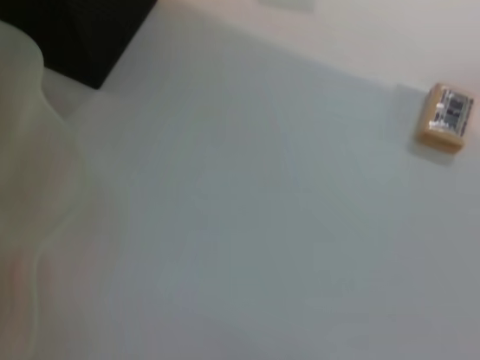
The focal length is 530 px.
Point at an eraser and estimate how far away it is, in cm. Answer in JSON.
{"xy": [446, 117], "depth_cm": 27.8}
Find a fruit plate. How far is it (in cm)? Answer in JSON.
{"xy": [3, 139], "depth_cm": 27.3}
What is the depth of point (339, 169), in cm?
27.8
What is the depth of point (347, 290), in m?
0.25
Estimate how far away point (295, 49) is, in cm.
30.8
